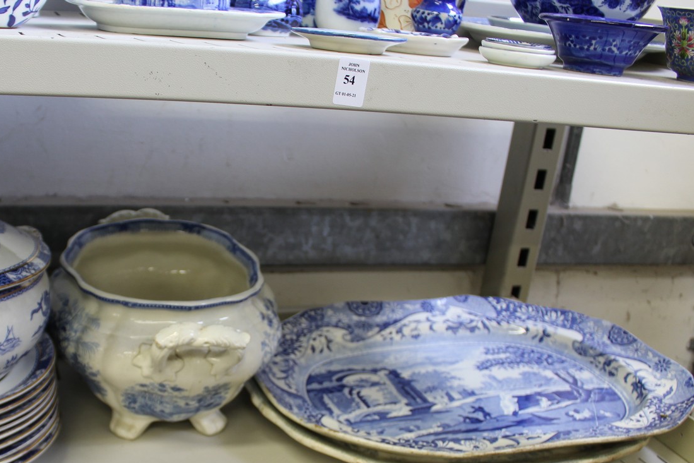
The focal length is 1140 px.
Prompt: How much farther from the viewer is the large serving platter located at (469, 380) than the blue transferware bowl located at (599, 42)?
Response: By about 0.25 meters.

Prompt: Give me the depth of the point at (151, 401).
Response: Maybe 1.02 meters.

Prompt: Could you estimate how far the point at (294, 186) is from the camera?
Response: The camera is 1.32 meters from the point at (294, 186).

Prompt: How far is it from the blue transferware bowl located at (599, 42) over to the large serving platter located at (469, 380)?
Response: ~0.38 meters

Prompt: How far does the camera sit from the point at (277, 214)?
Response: It's 1.29 meters away.

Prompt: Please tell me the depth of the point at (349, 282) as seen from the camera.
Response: 1.39 meters.

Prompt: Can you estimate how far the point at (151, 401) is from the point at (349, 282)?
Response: Just about 0.45 meters.

